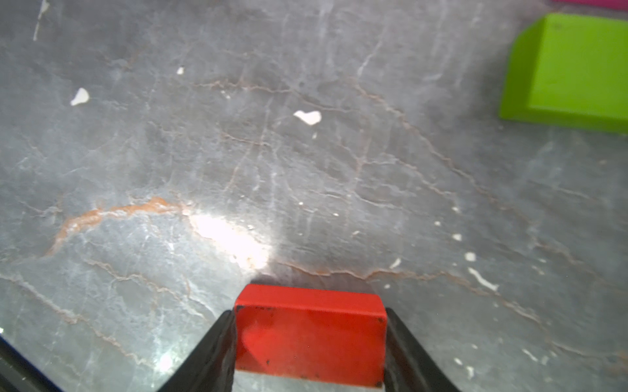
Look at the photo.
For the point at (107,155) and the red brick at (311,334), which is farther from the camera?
the point at (107,155)
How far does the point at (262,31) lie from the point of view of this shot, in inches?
3.8 inches
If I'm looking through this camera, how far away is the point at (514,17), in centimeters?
8.5 centimeters
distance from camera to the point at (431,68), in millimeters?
90 millimeters
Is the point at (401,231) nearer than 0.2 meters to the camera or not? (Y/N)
Y
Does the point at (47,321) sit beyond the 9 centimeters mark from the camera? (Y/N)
Y
